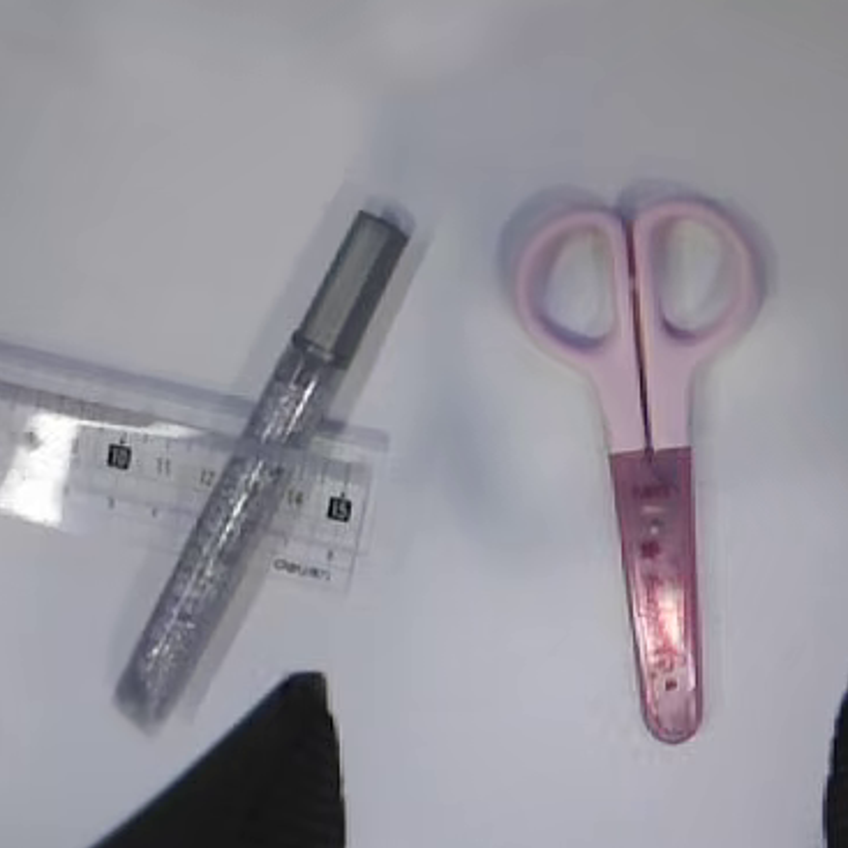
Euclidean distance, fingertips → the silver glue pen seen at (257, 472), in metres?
0.153 metres.
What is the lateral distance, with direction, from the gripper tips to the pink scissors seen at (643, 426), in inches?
0.7 inches to the right.
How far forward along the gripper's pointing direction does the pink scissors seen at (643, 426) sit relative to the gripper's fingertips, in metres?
0.135 metres.
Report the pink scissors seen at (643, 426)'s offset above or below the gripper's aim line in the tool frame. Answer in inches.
1.0 inches down.
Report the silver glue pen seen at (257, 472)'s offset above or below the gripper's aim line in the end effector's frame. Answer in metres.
0.034 metres down.
